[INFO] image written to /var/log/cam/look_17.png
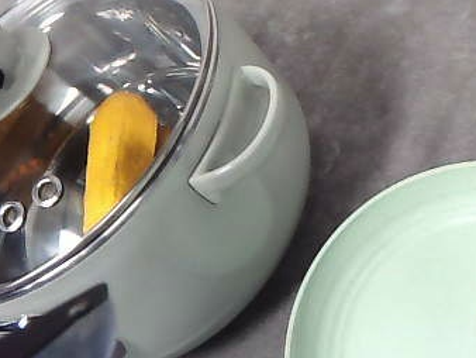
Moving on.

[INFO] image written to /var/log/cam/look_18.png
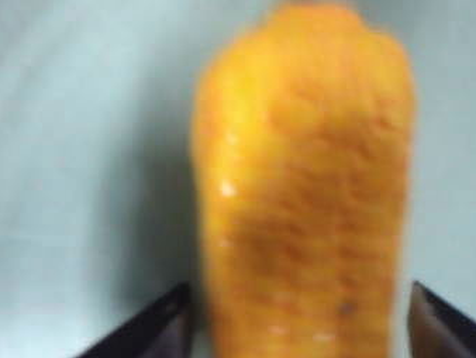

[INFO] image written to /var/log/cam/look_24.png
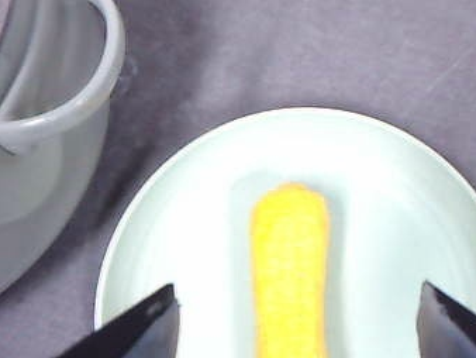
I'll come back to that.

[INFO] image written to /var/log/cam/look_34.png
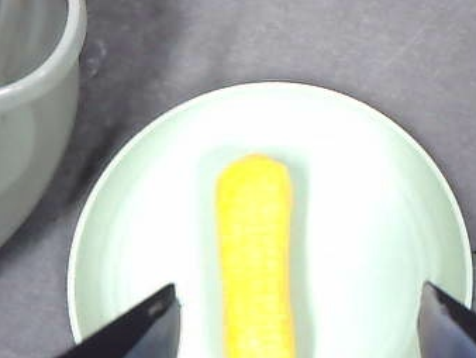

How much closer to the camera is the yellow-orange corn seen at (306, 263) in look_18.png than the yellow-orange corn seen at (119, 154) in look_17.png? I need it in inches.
12.3in

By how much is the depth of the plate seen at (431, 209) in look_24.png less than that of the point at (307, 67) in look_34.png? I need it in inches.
2.2in

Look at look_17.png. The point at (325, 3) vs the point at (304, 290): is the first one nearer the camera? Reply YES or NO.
NO

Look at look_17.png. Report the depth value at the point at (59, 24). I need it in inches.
18.2in

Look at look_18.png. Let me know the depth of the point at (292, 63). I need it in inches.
3.9in

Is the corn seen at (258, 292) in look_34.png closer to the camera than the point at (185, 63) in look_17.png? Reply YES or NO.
YES

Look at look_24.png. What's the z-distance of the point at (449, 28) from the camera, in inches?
14.6in

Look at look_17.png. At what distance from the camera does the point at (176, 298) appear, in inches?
13.6in

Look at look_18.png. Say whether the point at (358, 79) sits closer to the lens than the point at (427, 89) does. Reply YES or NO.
YES

